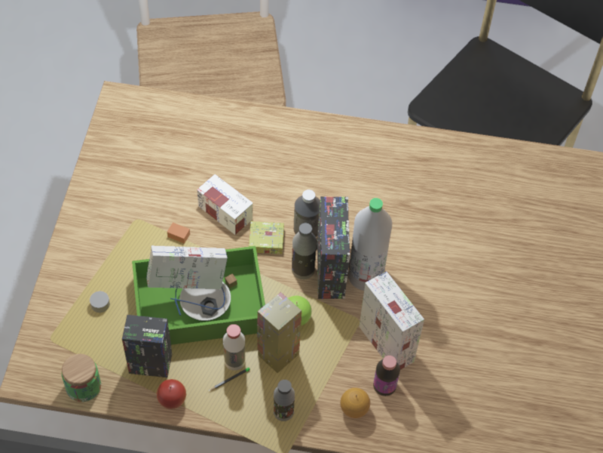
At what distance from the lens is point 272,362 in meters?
2.689

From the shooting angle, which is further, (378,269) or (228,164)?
(228,164)

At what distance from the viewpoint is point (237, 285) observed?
2839mm

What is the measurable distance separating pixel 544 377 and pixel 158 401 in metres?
0.903

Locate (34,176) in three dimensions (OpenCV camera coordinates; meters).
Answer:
(-0.900, -0.169, 3.902)

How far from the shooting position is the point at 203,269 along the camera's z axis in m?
2.729

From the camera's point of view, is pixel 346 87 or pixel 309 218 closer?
pixel 309 218

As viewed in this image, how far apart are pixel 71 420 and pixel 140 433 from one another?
0.209m

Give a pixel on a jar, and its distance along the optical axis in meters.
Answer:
[81,377], 2.587 meters

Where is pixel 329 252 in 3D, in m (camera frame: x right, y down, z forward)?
(0.063, 0.060, 2.664)

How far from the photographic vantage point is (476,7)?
440.2 cm

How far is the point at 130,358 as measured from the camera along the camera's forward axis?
8.636ft

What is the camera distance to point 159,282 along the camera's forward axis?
8.940 ft

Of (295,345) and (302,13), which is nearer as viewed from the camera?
(295,345)

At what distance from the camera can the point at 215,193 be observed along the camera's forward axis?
2.905 meters

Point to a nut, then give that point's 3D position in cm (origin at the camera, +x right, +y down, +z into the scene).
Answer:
(207, 301), at (-22.5, 18.0, 277.7)

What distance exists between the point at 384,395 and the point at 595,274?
64.0 cm

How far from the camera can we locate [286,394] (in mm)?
2552

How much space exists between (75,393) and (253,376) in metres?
0.409
